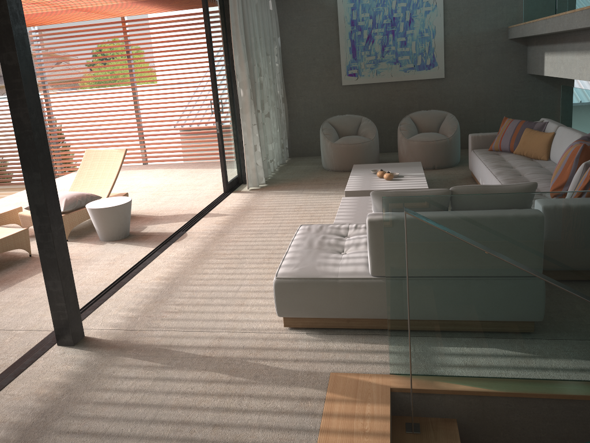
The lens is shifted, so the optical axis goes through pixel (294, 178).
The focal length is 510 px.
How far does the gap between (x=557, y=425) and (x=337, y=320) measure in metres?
1.28

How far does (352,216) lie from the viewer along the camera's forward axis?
470 cm

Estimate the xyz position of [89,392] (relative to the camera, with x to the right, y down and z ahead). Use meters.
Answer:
(-1.13, 1.17, 2.78)

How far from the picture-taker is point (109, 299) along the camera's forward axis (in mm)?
3952

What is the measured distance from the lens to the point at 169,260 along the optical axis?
467cm

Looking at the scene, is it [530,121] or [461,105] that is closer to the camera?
[530,121]

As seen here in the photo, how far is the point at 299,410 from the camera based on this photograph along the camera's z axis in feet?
8.18

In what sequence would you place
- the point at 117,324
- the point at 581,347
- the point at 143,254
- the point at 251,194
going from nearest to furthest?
the point at 581,347 → the point at 117,324 → the point at 143,254 → the point at 251,194

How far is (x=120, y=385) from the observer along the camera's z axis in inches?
111

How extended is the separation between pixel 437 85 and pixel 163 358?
6951mm

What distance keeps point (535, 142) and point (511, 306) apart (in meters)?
3.79

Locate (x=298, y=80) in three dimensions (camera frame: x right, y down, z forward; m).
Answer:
(0.06, -1.74, 9.03)

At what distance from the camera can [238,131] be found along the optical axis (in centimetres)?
733

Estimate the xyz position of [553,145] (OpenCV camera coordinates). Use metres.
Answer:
(2.82, -0.36, 5.55)

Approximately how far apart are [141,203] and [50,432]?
4614 millimetres

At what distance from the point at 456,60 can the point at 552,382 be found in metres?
6.79

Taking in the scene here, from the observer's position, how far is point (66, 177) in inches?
368

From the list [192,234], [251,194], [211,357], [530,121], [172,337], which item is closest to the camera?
[211,357]

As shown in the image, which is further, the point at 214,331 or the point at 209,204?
the point at 209,204

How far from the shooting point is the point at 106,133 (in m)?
10.0

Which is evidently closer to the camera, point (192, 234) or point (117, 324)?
point (117, 324)

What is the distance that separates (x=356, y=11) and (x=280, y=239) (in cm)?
508

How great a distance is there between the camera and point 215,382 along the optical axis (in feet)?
9.11
